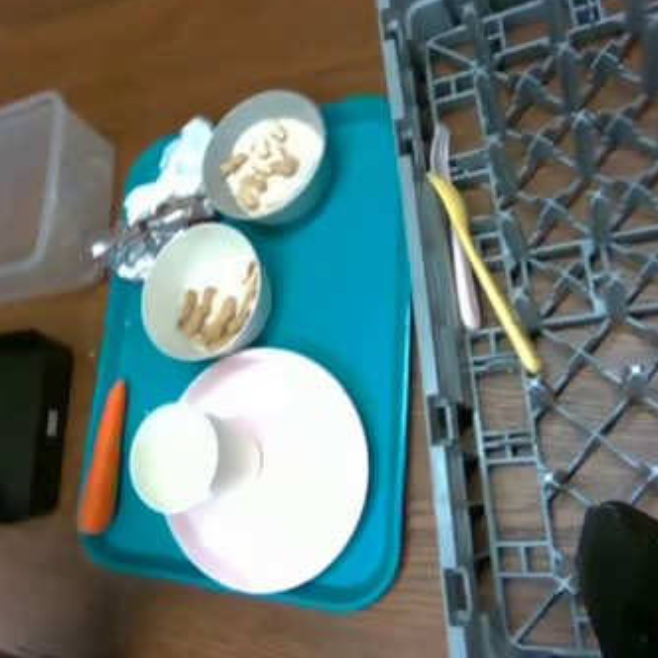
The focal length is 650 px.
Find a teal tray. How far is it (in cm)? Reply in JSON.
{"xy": [333, 254], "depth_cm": 54.8}
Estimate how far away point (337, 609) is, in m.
0.46
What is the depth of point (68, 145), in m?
0.62
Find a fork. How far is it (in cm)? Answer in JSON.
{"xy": [438, 149], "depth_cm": 48.9}
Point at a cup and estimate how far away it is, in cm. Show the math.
Pixel: (193, 452)
Edge pixels: (169, 405), (209, 497)
Size in the image = sqrt((209 - 169)**2 + (497 - 405)**2) = 100 px
True size ~ 7.4 cm
Depth = focal length * true size / size in the image = 650 * 7.4 / 100 = 48.1 cm
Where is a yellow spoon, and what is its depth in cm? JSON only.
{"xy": [448, 193], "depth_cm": 44.8}
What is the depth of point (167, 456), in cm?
46.8
